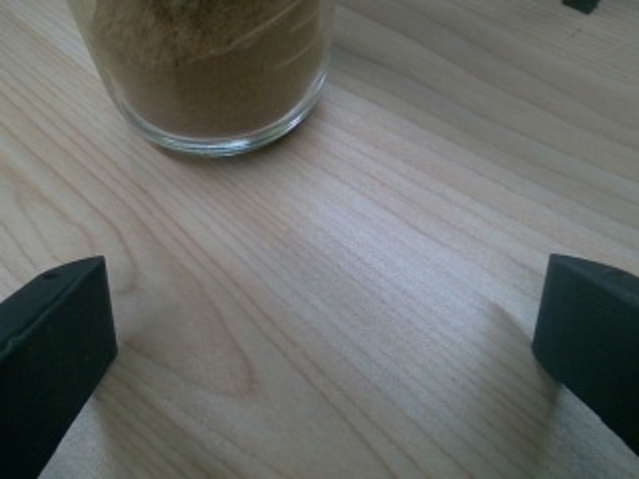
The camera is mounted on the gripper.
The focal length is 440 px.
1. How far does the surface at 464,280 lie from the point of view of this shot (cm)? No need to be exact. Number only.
8
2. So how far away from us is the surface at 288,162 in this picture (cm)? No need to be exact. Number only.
9
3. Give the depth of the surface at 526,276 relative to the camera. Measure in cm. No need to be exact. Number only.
8
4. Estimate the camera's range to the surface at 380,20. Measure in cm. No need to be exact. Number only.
11
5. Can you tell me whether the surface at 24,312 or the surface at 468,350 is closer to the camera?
surface at 24,312
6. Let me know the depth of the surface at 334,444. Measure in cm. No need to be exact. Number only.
7
